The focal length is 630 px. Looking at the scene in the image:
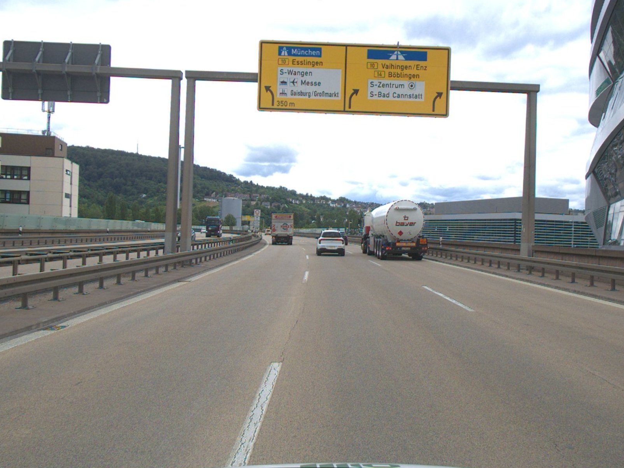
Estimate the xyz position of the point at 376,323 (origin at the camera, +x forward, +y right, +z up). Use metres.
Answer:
(10.64, 1.09, -1.45)

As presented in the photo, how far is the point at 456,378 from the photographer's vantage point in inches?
263

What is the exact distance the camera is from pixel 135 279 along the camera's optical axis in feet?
59.4

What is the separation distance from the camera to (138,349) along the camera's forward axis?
27.2 feet

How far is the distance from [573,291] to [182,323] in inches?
441

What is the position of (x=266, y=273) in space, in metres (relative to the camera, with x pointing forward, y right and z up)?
(23.85, -1.74, -1.41)

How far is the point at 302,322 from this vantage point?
35.2ft

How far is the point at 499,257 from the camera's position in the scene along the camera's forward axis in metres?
26.5

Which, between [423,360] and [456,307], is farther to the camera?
[456,307]

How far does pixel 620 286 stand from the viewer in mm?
17763

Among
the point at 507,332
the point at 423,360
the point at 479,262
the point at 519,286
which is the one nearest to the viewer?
the point at 423,360

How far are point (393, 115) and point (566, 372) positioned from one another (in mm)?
20221

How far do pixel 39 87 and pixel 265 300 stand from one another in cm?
1832

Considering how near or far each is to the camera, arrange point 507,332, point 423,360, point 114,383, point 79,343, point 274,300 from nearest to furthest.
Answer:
1. point 114,383
2. point 423,360
3. point 79,343
4. point 507,332
5. point 274,300

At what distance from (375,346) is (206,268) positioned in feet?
56.0

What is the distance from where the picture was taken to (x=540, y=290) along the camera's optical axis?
1724 centimetres

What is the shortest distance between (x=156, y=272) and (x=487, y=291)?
36.0 feet

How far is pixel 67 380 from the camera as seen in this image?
6.49m

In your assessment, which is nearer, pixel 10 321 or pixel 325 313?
pixel 10 321

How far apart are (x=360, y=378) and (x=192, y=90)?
71.6 ft

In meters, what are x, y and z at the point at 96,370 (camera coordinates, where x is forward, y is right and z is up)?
(7.05, -2.40, -1.45)

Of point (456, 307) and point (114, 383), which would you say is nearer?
point (114, 383)

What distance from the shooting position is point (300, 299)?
14449mm
